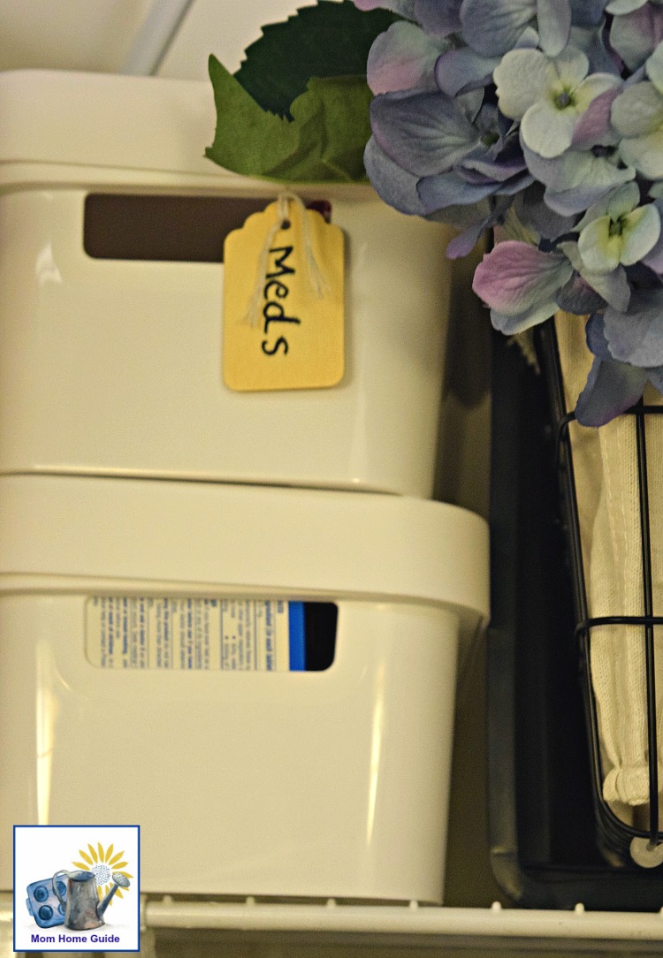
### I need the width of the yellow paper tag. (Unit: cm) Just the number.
4.5

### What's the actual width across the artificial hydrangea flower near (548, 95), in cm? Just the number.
3.8

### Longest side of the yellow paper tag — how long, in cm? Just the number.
7.2

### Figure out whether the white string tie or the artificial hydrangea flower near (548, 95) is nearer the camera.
artificial hydrangea flower

